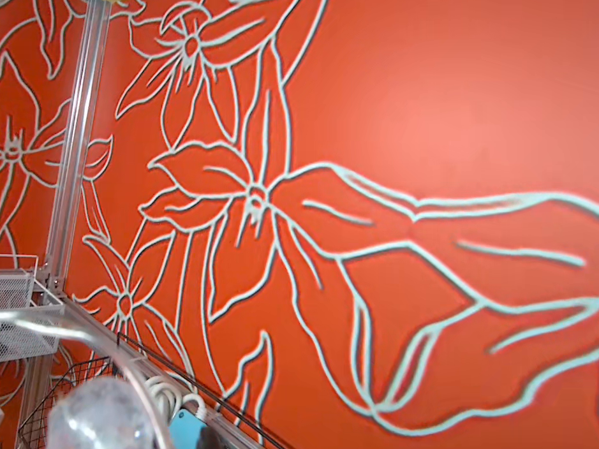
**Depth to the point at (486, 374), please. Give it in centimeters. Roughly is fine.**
40 centimeters

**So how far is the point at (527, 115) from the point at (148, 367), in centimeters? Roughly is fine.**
52 centimeters

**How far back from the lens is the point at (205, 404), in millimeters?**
545 millimeters

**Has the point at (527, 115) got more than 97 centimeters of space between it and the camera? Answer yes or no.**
No

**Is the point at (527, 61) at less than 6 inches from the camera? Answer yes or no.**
No

